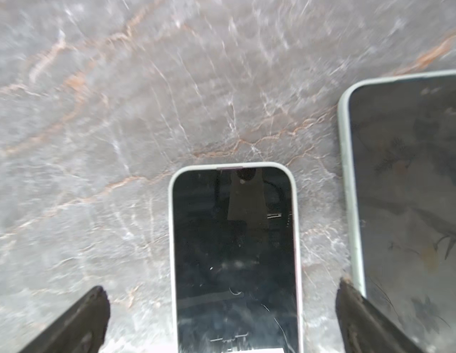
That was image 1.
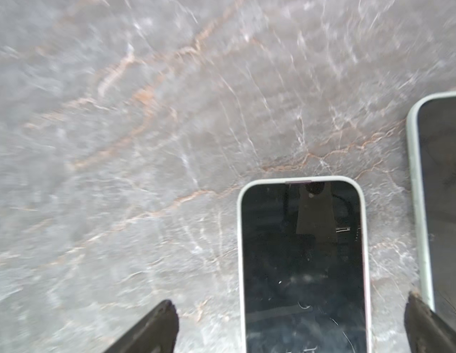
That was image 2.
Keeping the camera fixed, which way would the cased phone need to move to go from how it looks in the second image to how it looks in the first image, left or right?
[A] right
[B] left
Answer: [B] left
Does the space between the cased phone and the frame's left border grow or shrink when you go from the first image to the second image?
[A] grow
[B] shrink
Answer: [A] grow
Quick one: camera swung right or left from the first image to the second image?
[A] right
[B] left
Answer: [B] left
